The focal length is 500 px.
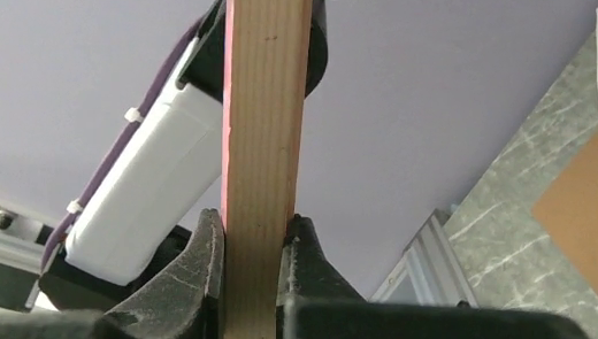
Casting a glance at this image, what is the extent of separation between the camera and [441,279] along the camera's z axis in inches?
27.49

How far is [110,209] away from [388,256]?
0.58 metres

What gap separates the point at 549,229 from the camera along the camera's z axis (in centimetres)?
55.3

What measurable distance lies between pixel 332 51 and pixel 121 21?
0.27 m

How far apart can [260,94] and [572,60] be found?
62.9 centimetres

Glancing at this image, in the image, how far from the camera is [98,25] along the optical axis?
621 millimetres

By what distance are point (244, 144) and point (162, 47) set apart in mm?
566

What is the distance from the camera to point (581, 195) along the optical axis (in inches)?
20.77

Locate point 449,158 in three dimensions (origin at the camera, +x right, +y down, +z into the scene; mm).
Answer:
(214, -17, 718)

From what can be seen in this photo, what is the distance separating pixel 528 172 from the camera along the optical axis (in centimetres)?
61.8

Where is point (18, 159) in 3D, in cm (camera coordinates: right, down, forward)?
(-41.9, -1.5, 73.1)

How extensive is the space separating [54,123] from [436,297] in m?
0.59

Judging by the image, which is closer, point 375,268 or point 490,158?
point 490,158

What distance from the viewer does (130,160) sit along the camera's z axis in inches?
11.51

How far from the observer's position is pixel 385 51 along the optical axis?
630 millimetres

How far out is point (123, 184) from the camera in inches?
11.92

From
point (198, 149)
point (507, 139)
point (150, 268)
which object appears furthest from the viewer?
point (507, 139)

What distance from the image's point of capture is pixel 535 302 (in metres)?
0.54

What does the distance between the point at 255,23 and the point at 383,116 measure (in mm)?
592

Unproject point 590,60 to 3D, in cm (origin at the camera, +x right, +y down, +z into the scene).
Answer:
(34.1, -12.8, 58.7)

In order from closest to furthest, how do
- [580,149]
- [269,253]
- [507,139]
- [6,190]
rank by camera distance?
[269,253]
[580,149]
[507,139]
[6,190]

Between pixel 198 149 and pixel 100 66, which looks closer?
pixel 198 149

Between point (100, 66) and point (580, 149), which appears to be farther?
point (100, 66)
